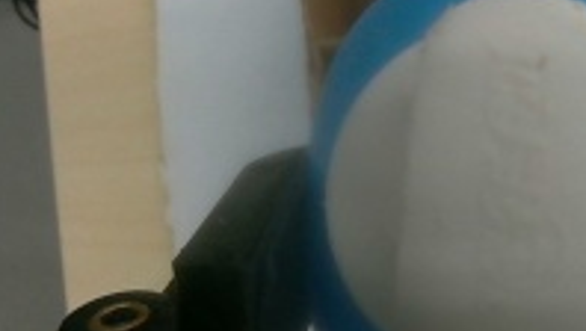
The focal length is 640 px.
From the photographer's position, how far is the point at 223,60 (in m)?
0.41

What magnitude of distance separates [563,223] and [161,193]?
379 mm

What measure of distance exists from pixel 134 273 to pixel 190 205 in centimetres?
6.0

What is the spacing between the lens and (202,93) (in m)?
0.41

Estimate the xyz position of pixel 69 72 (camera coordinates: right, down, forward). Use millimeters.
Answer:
(-140, -60, 452)

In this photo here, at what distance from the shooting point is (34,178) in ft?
3.98

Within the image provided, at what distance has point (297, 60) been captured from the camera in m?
0.40

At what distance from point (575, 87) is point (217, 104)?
0.36m

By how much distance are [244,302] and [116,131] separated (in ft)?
1.25

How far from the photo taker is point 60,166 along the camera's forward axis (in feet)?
1.48

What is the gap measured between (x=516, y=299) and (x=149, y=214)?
38.0cm

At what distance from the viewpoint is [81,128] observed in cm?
44.8

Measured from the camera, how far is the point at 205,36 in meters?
0.41

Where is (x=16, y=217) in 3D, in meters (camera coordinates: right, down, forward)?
(-0.464, 0.090, 1.218)

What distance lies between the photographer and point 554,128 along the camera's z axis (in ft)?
0.21

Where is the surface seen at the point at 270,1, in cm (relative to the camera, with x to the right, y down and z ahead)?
(-1.1, -10.0, 40.5)

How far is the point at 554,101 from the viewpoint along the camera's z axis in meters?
0.06
